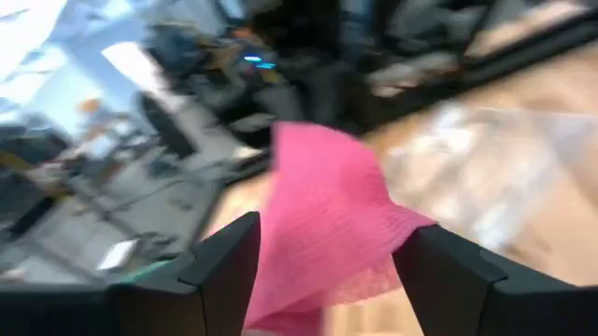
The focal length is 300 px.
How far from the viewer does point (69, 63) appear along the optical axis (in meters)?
3.671

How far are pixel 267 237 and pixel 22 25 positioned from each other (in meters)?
4.903

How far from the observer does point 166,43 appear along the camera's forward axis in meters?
4.048

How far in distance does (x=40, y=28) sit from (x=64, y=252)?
2.747m

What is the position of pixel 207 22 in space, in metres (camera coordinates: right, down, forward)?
(-1.318, -2.090, 4.246)

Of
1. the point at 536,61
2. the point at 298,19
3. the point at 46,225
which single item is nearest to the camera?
the point at 298,19

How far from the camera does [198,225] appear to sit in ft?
2.078

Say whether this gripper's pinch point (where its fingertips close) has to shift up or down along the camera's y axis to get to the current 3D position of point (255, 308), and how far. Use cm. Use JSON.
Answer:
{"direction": "down", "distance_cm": 3.1}

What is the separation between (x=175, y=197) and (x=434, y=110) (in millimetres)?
3495

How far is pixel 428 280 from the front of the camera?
0.083 metres

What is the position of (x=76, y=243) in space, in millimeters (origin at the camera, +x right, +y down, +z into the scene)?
(-2121, 683, 2821)

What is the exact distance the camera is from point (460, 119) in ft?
1.447

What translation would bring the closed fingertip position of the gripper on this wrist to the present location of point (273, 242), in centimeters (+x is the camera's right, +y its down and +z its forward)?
(-2.1, 0.8, 0.4)

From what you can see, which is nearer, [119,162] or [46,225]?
[46,225]

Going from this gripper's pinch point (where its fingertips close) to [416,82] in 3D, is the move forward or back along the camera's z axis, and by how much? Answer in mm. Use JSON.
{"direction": "forward", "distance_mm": 84}

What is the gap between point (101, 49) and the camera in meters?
3.813

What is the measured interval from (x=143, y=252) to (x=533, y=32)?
9.935 ft

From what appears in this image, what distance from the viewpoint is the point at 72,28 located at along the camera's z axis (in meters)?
3.652

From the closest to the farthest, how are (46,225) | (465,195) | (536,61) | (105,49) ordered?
(465,195) < (536,61) < (46,225) < (105,49)

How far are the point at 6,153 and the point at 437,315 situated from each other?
284.5cm

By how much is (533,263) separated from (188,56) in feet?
15.178

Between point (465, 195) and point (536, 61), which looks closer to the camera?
point (465, 195)

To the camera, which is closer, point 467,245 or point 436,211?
point 467,245

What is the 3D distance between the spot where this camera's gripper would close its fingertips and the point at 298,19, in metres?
0.139

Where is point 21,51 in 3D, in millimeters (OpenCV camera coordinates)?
(-3211, -1364, 3437)

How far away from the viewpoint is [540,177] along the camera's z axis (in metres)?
0.311

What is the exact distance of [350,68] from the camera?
183 millimetres
